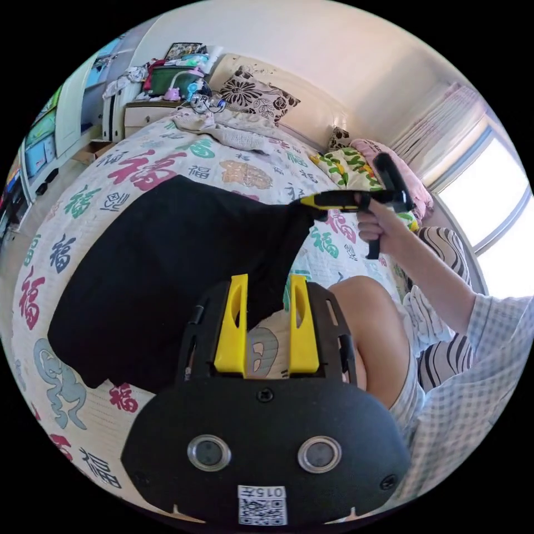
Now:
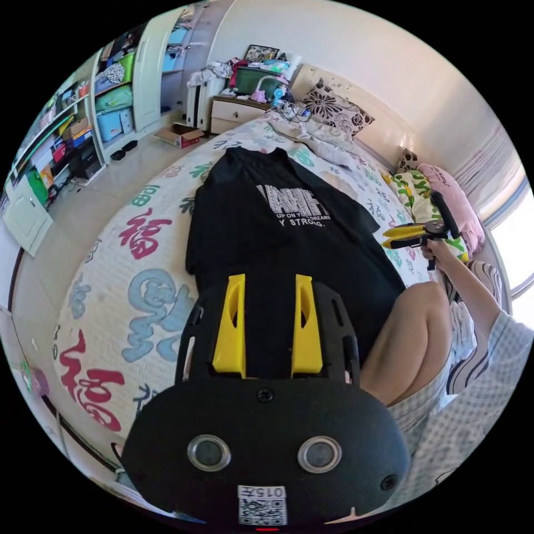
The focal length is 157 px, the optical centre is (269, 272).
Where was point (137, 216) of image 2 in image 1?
out of view
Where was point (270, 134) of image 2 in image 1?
[169, 132]
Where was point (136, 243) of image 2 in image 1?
out of view
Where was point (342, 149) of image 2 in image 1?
[260, 135]
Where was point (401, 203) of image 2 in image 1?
[333, 182]
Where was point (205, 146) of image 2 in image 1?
[91, 166]
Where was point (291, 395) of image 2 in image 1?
on the gripper
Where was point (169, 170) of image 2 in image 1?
[51, 210]
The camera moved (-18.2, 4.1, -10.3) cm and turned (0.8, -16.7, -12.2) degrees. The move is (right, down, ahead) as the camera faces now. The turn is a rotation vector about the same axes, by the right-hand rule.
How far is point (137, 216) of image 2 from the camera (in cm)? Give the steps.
In image 1: out of view, so can't triangulate
Depth ≈ 30.0 cm
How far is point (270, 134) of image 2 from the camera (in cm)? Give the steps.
In image 1: (169, 132)
Lens distortion: too large to triangulate
Depth ≈ 68.7 cm
